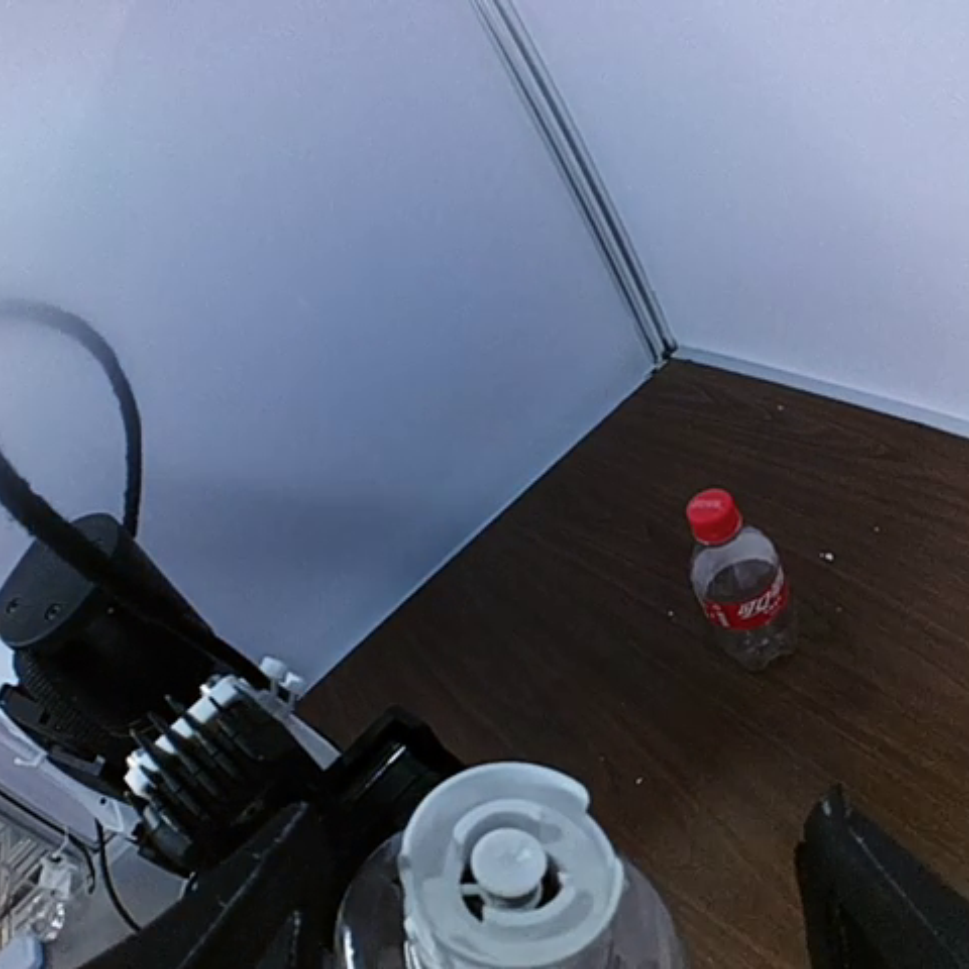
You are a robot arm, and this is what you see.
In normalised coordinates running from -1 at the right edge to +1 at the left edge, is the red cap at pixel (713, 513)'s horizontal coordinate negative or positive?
negative

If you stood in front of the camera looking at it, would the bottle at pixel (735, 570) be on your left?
yes

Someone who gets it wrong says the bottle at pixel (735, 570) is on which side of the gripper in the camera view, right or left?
left

